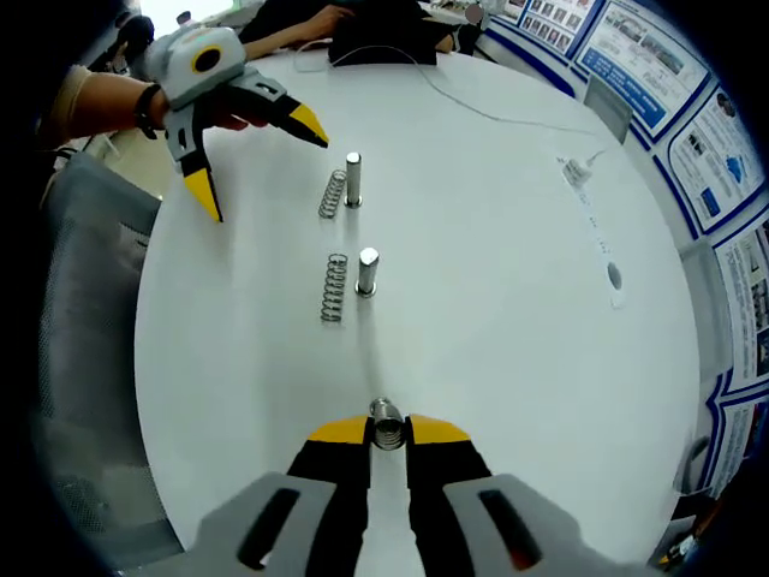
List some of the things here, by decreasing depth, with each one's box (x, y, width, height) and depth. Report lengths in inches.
silver metal pin: [345, 151, 17, 57], 8.3 in
silver metal pin: [354, 248, 26, 50], 5.8 in

